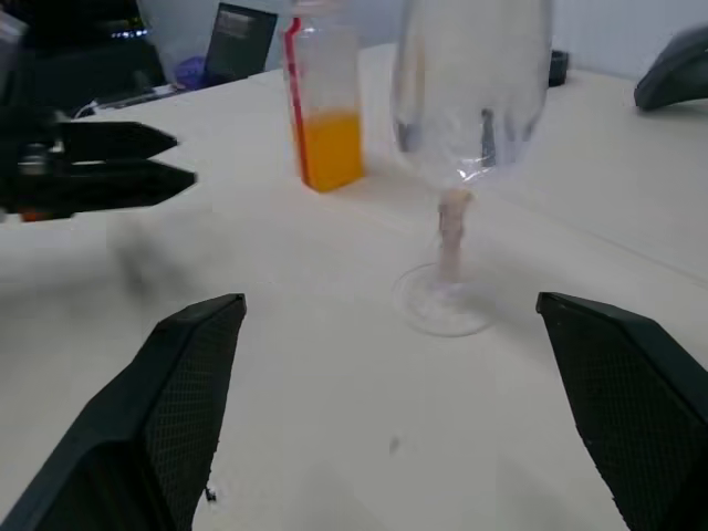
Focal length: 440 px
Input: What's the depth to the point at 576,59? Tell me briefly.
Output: The point at 576,59 has a depth from the camera of 59.4 cm.
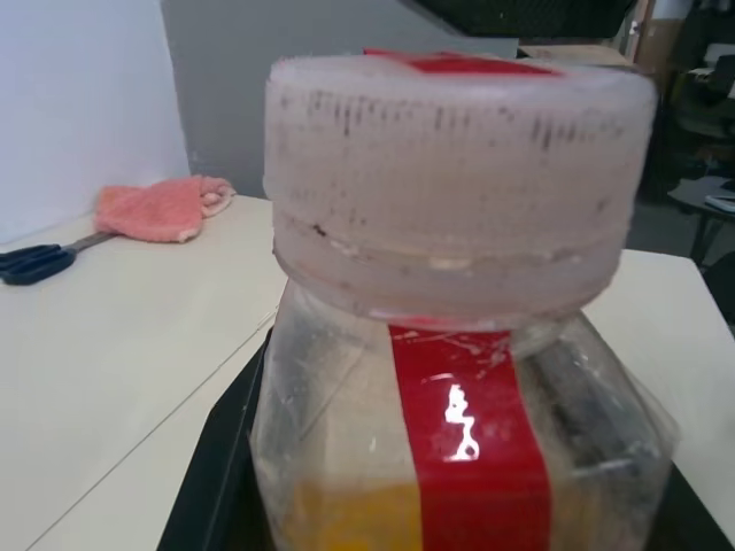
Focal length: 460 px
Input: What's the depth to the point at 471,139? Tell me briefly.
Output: The point at 471,139 has a depth from the camera of 6.1 cm.
